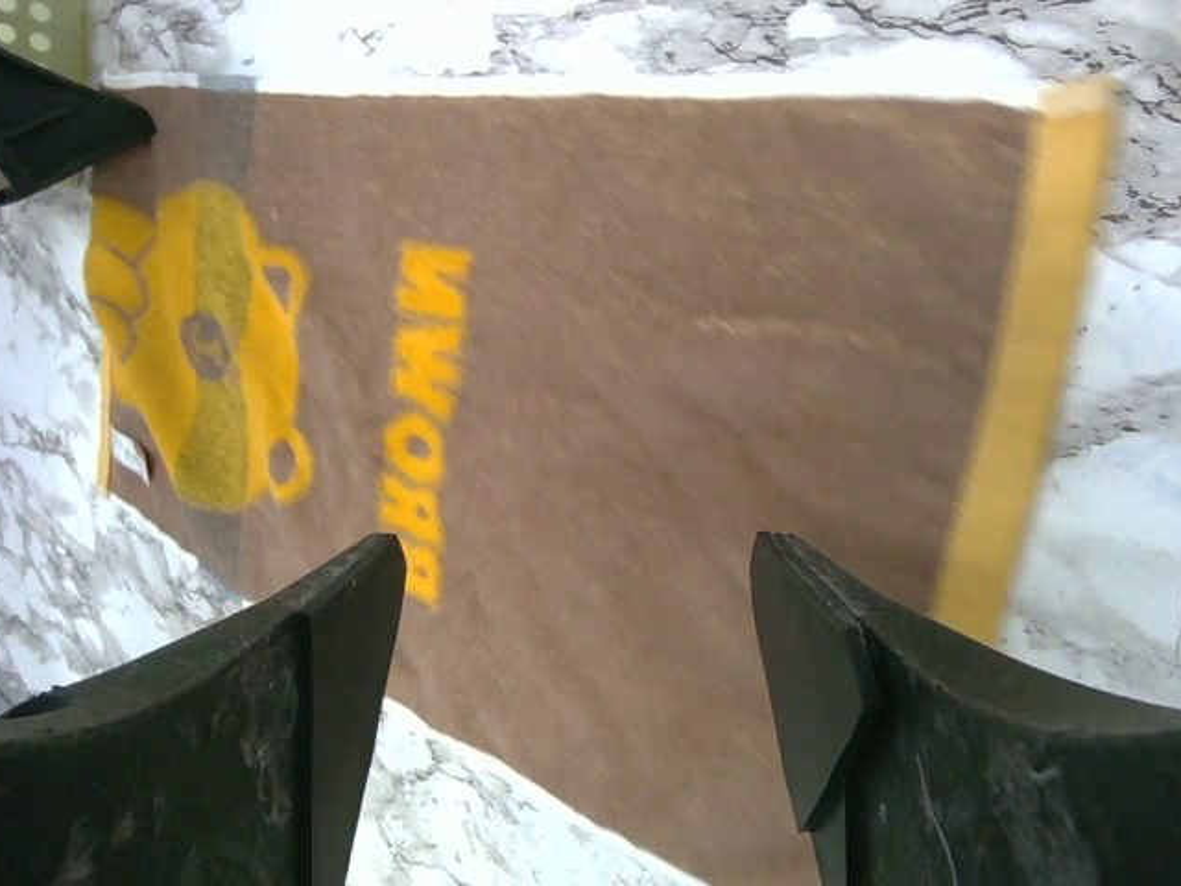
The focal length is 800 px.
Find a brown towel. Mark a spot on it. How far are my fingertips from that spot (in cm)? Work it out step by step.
Where the fingertips would meet: pixel (578, 547), depth ≈ 14.9 cm
Brown towel: pixel (567, 333), depth ≈ 27.0 cm
Forward = object depth - fingertip depth = 27.0 - 14.9 = 12.1 cm
Right of the fingertips ≈ -0.9 cm
Down from the fingertips ≈ -5.7 cm
Straight-line distance = √(forward² + right² + down²) = √(12.1² + (-0.9)² + (-5.7)²) = 13.4 cm
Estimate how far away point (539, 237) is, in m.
0.273
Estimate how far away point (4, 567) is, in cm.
60.6
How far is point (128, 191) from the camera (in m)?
0.431
